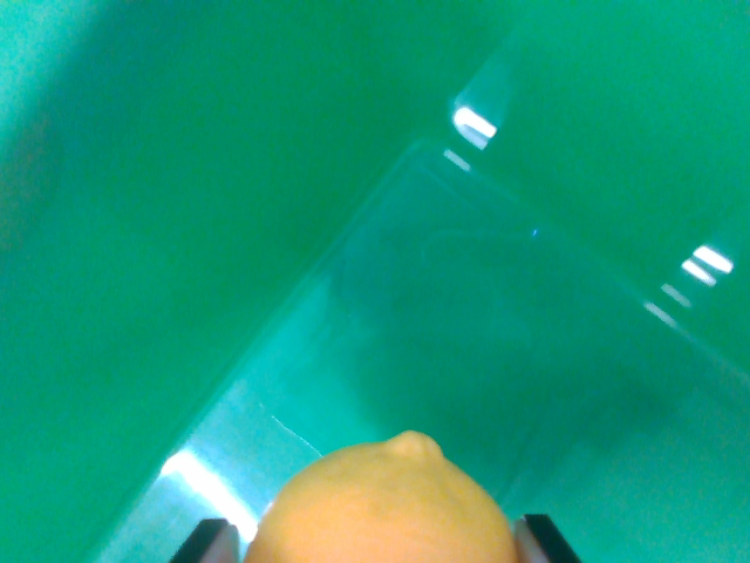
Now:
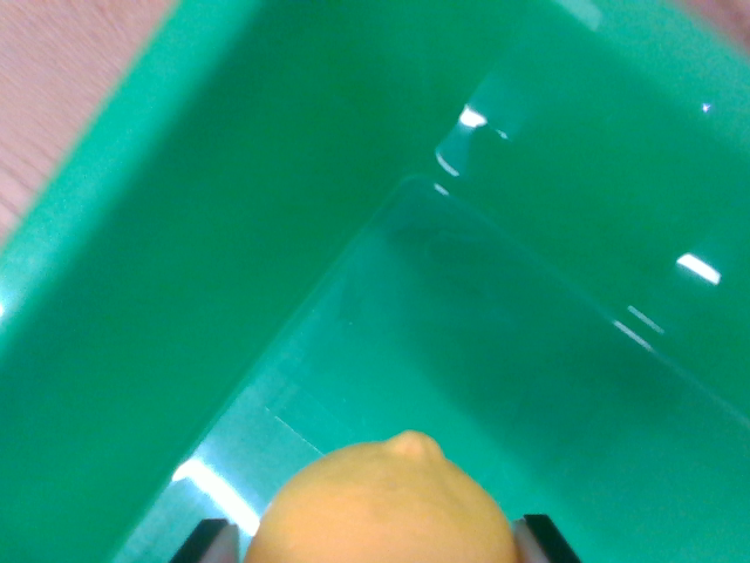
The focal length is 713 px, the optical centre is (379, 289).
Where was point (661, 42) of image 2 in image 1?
out of view
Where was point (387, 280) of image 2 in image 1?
[391, 267]
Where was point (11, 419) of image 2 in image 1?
out of view
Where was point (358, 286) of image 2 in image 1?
[356, 274]
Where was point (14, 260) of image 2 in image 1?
out of view
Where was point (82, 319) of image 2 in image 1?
out of view
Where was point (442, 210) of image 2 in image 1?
[456, 184]
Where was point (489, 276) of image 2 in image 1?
[511, 261]
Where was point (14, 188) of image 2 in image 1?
out of view
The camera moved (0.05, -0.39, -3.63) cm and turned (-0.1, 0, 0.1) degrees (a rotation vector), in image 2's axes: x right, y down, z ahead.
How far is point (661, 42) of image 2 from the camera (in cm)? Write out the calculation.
In image 1: out of view, so can't triangulate
Depth by eye ~ 10.3 cm
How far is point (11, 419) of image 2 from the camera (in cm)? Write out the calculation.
In image 1: out of view, so can't triangulate
Depth by eye ~ 13.6 cm
